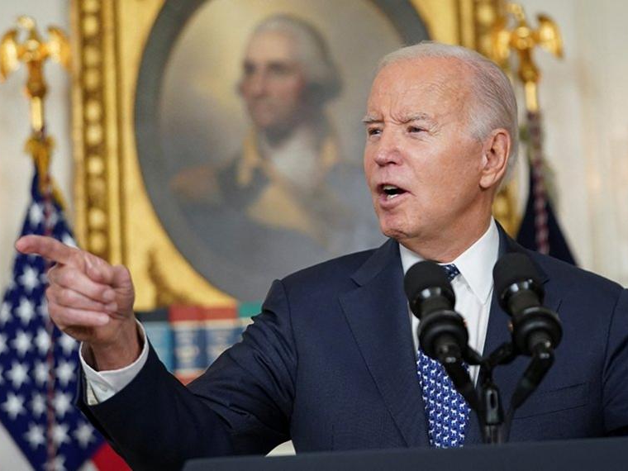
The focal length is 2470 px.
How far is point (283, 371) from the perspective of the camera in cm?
543

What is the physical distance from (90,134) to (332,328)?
19.5 feet

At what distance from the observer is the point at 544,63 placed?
40.2 feet

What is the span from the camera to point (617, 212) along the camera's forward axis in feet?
39.5

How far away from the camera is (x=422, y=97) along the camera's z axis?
18.5 feet

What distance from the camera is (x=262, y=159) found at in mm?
11702

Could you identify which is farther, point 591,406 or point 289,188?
point 289,188

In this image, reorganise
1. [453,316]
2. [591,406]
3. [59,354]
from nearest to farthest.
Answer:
[453,316], [591,406], [59,354]

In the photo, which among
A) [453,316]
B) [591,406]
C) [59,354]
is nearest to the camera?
[453,316]

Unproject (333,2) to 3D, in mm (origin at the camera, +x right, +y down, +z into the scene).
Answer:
(94, -1127, 11954)

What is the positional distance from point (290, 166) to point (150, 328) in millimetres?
1172

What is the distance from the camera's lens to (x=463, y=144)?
5741 mm

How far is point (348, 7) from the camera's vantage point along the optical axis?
1195 cm

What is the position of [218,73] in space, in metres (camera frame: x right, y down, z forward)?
(-0.45, -0.77, 11.72)

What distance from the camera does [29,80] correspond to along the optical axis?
11.0m

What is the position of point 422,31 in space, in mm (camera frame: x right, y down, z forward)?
(526, -985, 11942)

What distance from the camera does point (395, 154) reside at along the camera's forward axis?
552 cm

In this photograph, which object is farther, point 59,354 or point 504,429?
point 59,354

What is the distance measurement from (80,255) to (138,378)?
0.56m

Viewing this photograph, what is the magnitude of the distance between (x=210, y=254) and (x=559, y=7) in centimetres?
225

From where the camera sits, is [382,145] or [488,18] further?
[488,18]

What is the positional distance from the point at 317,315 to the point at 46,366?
212 inches

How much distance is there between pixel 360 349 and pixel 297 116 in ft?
20.9
